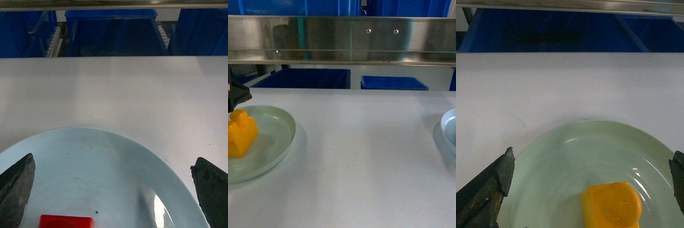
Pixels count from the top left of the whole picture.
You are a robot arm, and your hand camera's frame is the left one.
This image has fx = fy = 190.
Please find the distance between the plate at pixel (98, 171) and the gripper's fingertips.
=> Around 6.3 centimeters.
